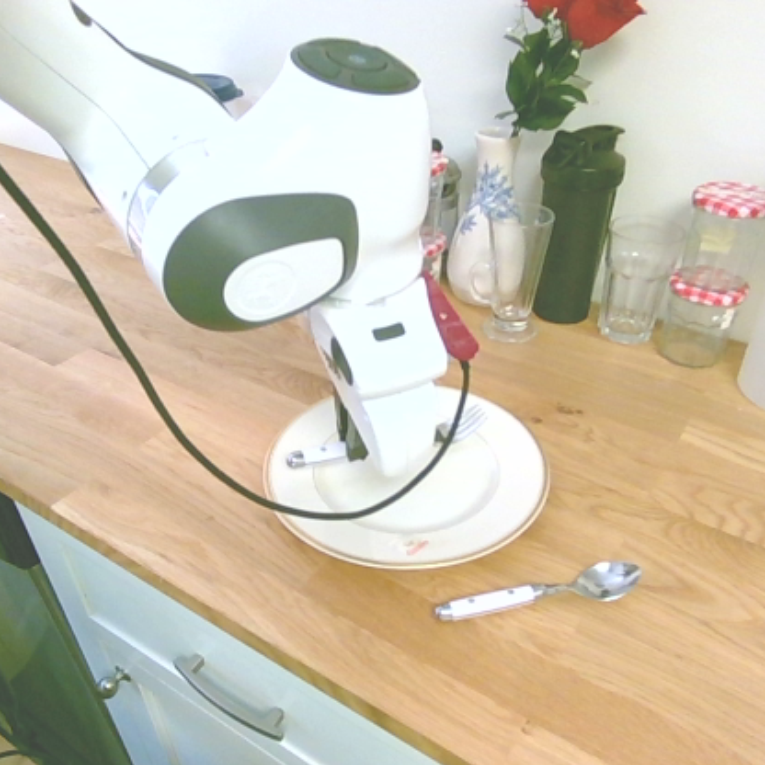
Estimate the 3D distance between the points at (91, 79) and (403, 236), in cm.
18.6
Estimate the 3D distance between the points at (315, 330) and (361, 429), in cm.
8.2
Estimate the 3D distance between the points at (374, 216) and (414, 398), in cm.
12.1
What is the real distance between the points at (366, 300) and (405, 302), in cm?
2.9
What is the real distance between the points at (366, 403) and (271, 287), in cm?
11.2
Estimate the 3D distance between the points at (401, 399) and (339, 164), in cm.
15.4
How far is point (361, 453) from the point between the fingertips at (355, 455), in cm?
1.6
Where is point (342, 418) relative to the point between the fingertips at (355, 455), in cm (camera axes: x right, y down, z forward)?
-0.9, -3.2, -4.4
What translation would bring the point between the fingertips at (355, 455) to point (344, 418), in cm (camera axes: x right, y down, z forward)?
-0.7, -3.1, -5.1
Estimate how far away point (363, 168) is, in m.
0.38
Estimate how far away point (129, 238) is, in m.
0.40
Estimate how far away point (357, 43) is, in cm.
38.5
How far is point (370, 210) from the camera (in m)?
0.40
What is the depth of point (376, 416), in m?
0.47
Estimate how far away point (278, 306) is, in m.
0.39
